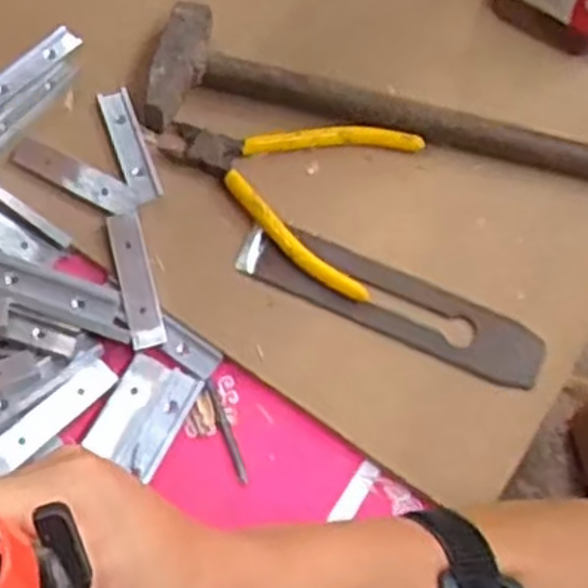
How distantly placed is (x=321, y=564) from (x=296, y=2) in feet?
1.238

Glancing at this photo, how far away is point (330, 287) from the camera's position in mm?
510

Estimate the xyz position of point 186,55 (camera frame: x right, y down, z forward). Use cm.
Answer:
(-6.4, -14.3, 54.5)

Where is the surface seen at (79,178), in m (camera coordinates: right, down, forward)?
(-0.122, -0.066, 0.518)

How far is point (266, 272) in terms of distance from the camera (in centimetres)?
52.0

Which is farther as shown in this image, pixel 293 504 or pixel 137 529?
pixel 293 504

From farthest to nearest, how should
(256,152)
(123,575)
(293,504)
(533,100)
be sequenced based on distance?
(533,100), (256,152), (293,504), (123,575)

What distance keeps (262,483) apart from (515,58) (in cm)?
30.9

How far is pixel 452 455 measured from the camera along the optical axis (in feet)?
1.580

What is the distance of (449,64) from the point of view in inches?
23.21

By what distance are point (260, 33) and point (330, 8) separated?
0.051 meters

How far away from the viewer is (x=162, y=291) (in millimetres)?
506

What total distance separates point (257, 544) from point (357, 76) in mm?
333

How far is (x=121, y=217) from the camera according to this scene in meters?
0.512

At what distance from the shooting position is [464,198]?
547 mm

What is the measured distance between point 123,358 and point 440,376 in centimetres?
16.6

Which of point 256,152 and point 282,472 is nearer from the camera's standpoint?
point 282,472

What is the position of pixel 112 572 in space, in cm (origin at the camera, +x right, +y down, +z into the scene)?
(-5.9, 9.0, 30.5)

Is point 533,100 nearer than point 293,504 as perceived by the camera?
No

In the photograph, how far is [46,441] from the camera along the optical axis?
18.32 inches

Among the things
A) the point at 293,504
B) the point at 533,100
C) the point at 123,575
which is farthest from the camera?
the point at 533,100

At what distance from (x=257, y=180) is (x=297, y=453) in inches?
6.20

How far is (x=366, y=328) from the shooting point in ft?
1.661
